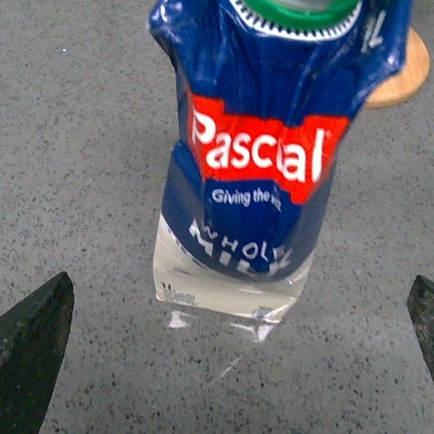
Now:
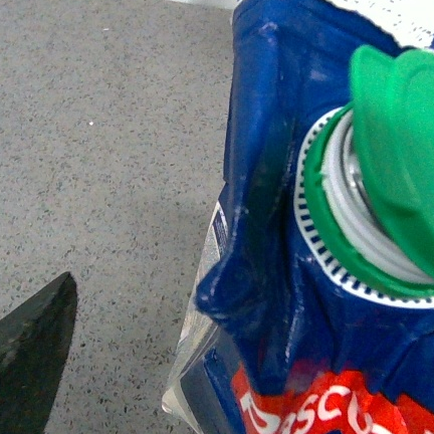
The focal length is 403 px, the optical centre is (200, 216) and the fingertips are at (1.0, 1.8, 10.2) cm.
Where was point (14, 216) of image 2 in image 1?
[16, 147]
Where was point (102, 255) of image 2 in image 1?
[98, 177]
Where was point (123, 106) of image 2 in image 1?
[112, 51]
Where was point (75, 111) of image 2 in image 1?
[68, 56]
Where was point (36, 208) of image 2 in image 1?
[36, 140]
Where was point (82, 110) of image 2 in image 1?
[74, 55]
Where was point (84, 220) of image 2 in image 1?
[81, 148]
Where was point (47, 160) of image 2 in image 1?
[44, 99]
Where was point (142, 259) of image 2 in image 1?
[134, 179]
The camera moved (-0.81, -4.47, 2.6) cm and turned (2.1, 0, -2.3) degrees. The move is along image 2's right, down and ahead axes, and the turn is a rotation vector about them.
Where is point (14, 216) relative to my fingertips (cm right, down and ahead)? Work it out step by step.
In image 1: (16, 147)
Lens distortion: small
Without the rotation = (16, 147) rotated by (-2.1, 0, 2.3) degrees = (20, 155)
Shift in y = 155 - 216 = -61 px
Pixels from centre = 155 - 216 = -61 px
Depth = (focal length * move down - pixels from centre * move ahead) / shift = (403 * (-4.47) - (-61) * 2.6) / (-61) = (-1801.41 - (-158.6)) / (-61) = -1642.81 / (-61) = 26.9 cm
Right of the camera = (x - centre x) * depth / focal length = (14 - 200) * 26.9 / 403 = -12.4 cm
Down from the camera = (y - centre y) * depth / focal length = (216 - 216) * 26.9 / 403 = 0.0 cm
From the fingertips = (right, down, depth) - fingertips = (-12.4, 0.0, 26.9) - (1.0, 1.8, 10.2) = (-13.4, -1.8, 16.7) cm
If I closed now, would that point be between the fingertips? no
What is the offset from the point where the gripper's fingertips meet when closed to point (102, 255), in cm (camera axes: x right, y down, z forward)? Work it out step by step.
In image 1: (98, 177)
Lens distortion: small
Without the rotation = (98, 177) rotated by (-2.1, 0, 2.3) degrees = (100, 188)
Shift in y = 188 - 255 = -67 px
Pixels from centre = 188 - 216 = -28 px
Depth = (focal length * move down - pixels from centre * move ahead) / shift = (403 * (-4.47) - (-28) * 2.6) / (-67) = (-1801.41 - (-72.8)) / (-67) = -1728.61 / (-67) = 25.8 cm
Right of the camera = (x - centre x) * depth / focal length = (102 - 200) * 25.8 / 403 = -6.3 cm
Down from the camera = (y - centre y) * depth / focal length = (255 - 216) * 25.8 / 403 = 2.5 cm
From the fingertips = (right, down, depth) - fingertips = (-6.3, 2.5, 25.8) - (1.0, 1.8, 10.2) = (-7.3, 0.7, 15.6) cm
If I closed now, would that point be between the fingertips? no
